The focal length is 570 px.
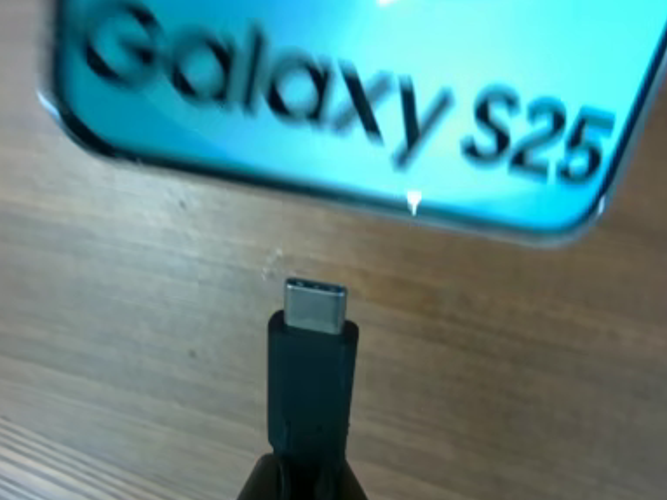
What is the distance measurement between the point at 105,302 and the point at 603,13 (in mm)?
292

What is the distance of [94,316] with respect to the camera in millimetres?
306

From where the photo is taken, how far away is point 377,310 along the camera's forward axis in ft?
0.902

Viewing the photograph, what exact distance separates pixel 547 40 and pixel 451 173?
0.057 feet

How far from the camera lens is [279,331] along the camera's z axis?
81mm

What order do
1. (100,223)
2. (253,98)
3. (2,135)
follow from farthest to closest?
(2,135) > (100,223) > (253,98)

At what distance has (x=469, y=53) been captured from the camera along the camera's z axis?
63 mm

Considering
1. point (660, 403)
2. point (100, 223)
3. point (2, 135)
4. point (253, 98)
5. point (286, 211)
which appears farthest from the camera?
point (2, 135)

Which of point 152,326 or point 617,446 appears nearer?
point 617,446

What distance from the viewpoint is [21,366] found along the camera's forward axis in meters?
0.312

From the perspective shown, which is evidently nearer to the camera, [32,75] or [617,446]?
[617,446]

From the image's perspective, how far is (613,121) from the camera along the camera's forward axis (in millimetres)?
68

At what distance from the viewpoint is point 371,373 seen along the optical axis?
0.891ft

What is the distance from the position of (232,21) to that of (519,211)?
39mm

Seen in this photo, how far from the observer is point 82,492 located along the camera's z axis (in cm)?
29.6

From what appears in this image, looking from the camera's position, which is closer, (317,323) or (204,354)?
(317,323)

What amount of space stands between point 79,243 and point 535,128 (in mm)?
298

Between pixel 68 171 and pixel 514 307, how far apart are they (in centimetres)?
25.3

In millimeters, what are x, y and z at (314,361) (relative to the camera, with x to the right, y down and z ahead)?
(-3, 16, 81)

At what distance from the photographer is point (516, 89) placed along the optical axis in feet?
0.212

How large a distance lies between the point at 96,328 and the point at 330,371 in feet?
0.853

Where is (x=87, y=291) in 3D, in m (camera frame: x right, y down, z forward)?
(-0.137, 0.023, 0.308)

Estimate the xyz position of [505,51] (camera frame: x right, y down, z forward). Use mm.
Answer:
(19, -22, 63)
